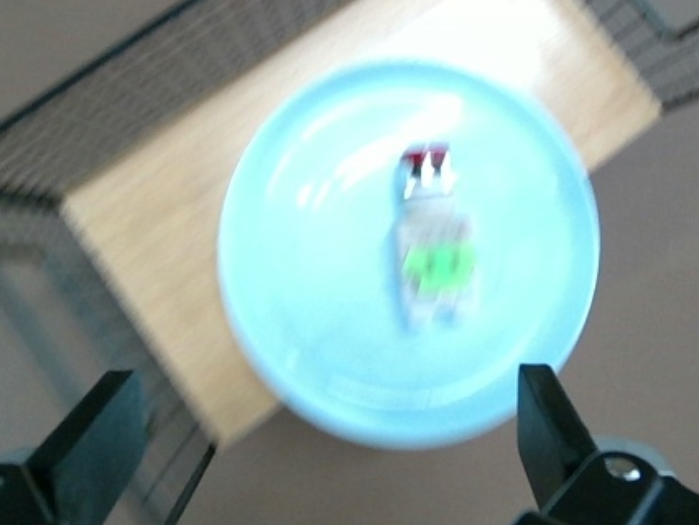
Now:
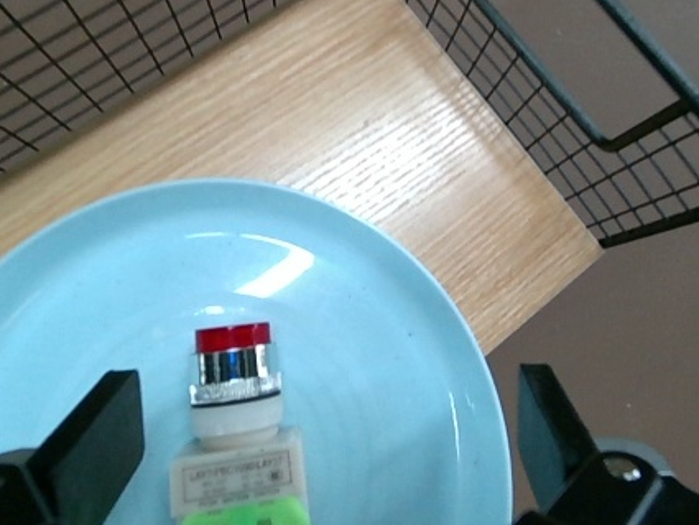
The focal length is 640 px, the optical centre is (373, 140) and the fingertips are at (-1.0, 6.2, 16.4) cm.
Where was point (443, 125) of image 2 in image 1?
[553, 22]
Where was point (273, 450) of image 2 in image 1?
[457, 219]
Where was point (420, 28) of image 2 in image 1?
out of view
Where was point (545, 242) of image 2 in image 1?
[623, 104]
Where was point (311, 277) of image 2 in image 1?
[469, 121]
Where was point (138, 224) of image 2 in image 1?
[358, 85]
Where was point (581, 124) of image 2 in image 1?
[657, 19]
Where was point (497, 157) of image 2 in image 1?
[592, 44]
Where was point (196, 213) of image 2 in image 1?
[394, 78]
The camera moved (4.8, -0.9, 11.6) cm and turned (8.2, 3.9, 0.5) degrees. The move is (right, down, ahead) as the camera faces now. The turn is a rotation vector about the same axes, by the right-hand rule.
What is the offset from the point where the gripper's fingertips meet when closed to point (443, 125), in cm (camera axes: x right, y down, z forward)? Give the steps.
In image 1: (553, 22)
Lens distortion: small
Corrected for the turn = (553, 22) rotated by (-8.2, -3.9, -0.5) degrees = (504, 115)
Disparity in x = 504 - 443 = 61 px
Pixels from centre = 504 - 373 = 131 px
Depth = (focal length * move right - pixels from centre * move ahead) / disparity = (640 * 4.8 - 131 * 11.6) / 61 = (3072 - 1519.6) / 61 = 1552.4 / 61 = 25.4 cm
Right of the camera = (x - centre x) * depth / focal length = (443 - 373) * 25.4 / 640 = 2.8 cm
Down from the camera = (y - centre y) * depth / focal length = (125 - 140) * 25.4 / 640 = -0.6 cm
From the fingertips = (right, down, depth) - fingertips = (2.8, -0.6, 25.4) - (-1.0, 6.2, 16.4) = (3.8, -6.8, 9.0) cm
Is that point where the fingertips would close? no
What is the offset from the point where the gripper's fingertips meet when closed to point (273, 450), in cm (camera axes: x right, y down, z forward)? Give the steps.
In image 1: (457, 219)
Lens distortion: small
Corrected for the turn = (457, 219) rotated by (-8.2, -3.9, -0.5) degrees = (416, 313)
Disparity in x = 416 - 273 = 143 px
Pixels from centre = 416 - 373 = 43 px
Depth = (focal length * move right - pixels from centre * move ahead) / disparity = (640 * 4.8 - 43 * 11.6) / 143 = (3072 - 498.8) / 143 = 2573.2 / 143 = 18.0 cm
Right of the camera = (x - centre x) * depth / focal length = (273 - 373) * 18.0 / 640 = -2.8 cm
Down from the camera = (y - centre y) * depth / focal length = (450 - 140) * 18.0 / 640 = 8.7 cm
From the fingertips = (right, down, depth) - fingertips = (-2.8, 8.7, 18.0) - (-1.0, 6.2, 16.4) = (-1.8, 2.5, 1.6) cm
Is that point where the fingertips would close? no
